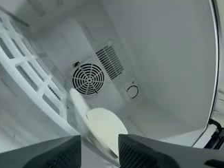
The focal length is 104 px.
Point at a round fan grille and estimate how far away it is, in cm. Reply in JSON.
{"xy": [88, 78], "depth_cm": 24.4}
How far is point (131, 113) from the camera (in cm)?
31.2
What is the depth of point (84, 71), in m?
0.24
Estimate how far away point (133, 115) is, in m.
0.30
